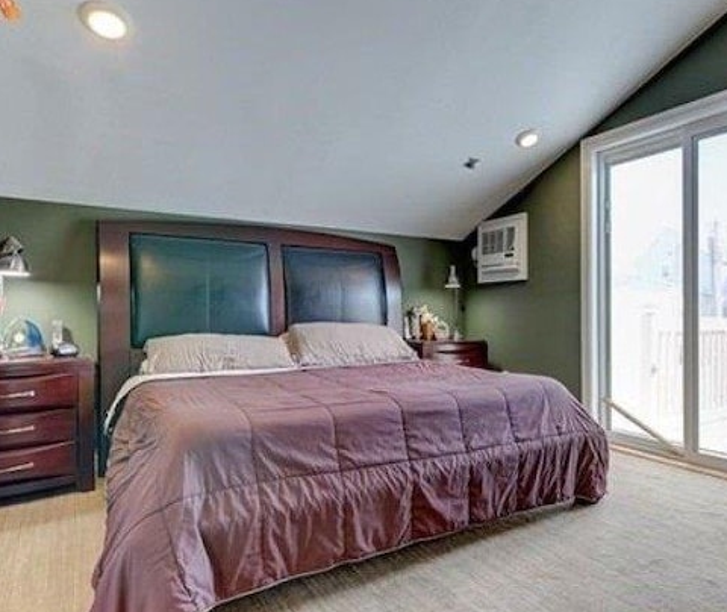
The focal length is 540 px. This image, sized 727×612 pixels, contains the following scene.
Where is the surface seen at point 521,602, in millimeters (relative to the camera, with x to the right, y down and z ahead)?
(578, 1075, 1939)

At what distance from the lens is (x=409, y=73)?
3.22 m

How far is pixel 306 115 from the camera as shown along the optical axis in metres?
3.44

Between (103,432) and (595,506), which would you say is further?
(103,432)

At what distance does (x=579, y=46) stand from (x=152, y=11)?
7.88 feet

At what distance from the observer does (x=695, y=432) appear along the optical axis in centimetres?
346

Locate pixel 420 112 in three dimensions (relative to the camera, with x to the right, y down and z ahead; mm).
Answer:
(383, -1278, 3550)

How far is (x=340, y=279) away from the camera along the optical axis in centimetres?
446

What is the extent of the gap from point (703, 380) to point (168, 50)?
376cm

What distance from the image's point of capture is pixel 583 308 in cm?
413

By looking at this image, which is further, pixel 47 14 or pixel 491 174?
pixel 491 174

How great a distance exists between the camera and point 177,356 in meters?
3.40

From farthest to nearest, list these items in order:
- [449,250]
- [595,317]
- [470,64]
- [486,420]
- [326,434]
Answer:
[449,250] → [595,317] → [470,64] → [486,420] → [326,434]

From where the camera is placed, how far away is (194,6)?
2654 millimetres

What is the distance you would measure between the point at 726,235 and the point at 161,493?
347cm

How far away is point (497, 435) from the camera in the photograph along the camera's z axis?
8.14 feet

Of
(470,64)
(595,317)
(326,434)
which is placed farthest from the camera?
(595,317)

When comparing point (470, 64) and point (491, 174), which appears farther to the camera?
point (491, 174)

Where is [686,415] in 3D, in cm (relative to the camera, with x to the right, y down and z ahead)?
(220, 74, 351)

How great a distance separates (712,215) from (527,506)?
7.51 ft

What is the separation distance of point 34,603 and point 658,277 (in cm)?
391

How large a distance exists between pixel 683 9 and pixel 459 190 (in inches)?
77.7

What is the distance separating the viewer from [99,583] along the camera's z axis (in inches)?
66.2
